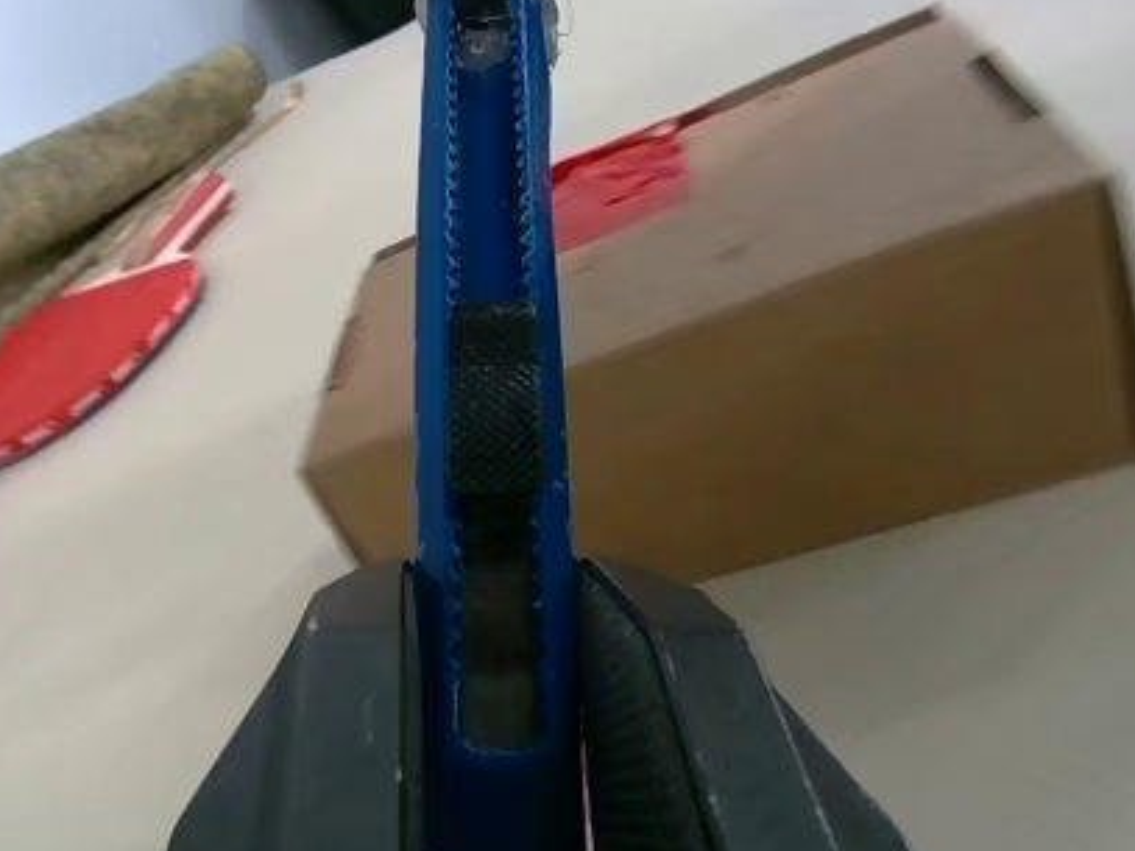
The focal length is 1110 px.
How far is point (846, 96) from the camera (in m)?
0.23
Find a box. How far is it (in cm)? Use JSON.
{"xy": [757, 341], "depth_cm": 19.0}
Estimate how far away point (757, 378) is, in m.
0.19
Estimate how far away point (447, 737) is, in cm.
8.6
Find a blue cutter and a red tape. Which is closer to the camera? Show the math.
Blue cutter: pixel (492, 389), depth ≈ 10.0 cm
Red tape: pixel (620, 171), depth ≈ 25.9 cm
Depths: 10.0 < 25.9
Closer to the camera: blue cutter
